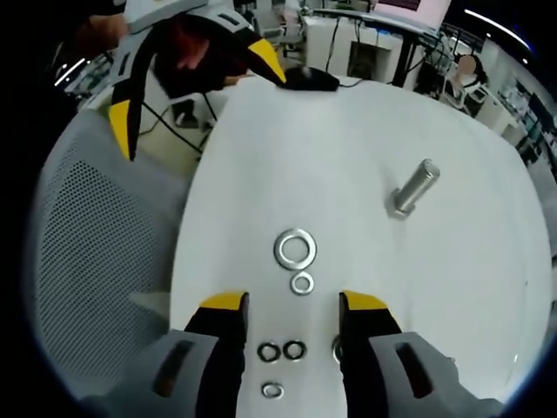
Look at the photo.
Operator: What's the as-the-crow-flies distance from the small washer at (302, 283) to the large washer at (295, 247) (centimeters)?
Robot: 3.1 centimeters
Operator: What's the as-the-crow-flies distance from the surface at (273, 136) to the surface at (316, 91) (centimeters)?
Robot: 14.4 centimeters
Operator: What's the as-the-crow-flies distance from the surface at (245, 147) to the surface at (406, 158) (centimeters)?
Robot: 20.8 centimeters
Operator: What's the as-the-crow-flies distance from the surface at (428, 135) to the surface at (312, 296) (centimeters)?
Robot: 30.9 centimeters
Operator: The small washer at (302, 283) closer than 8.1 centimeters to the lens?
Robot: no
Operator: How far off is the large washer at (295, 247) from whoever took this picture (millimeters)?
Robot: 156 millimeters
